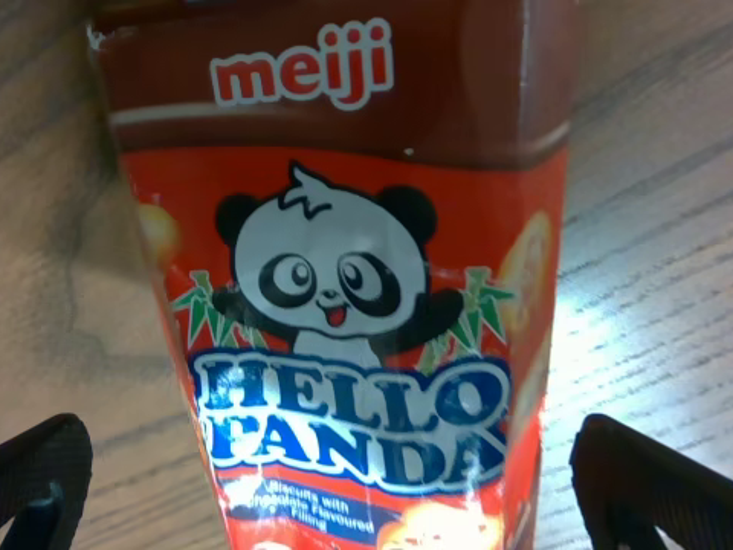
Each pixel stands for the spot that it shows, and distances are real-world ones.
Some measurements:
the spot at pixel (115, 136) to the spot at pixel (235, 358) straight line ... 4 cm.
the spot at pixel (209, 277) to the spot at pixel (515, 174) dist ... 5 cm.
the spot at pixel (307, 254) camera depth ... 7 cm.
